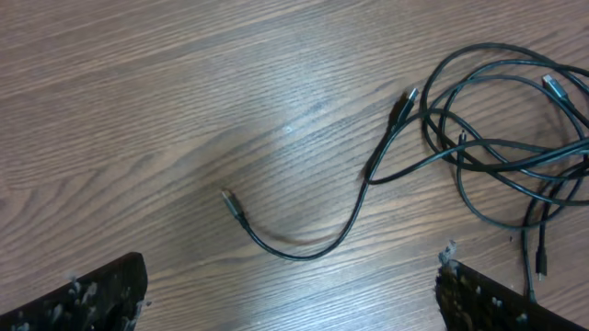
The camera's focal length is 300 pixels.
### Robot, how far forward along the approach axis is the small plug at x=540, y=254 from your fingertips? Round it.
I'd say 18 cm.

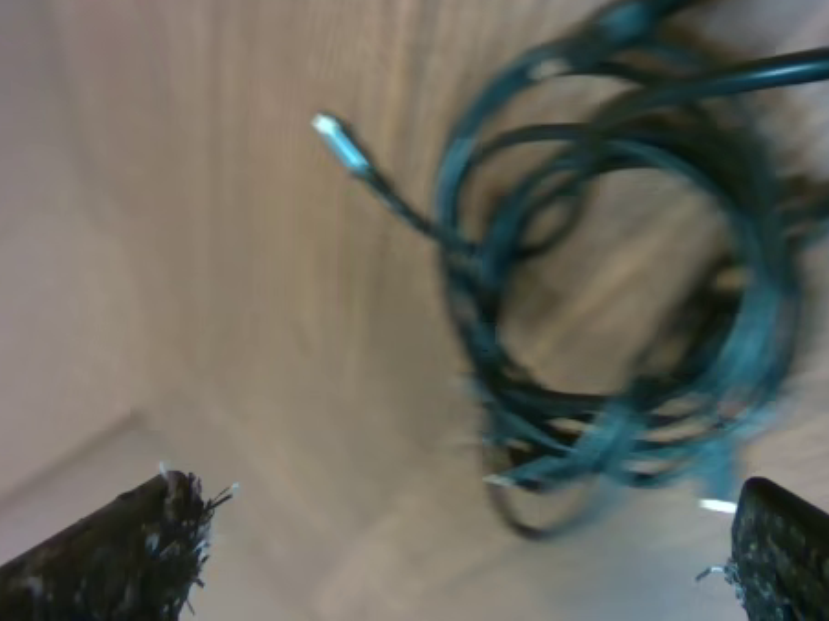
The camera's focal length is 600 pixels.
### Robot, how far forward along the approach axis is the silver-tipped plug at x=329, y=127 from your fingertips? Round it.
I'd say 20 cm.

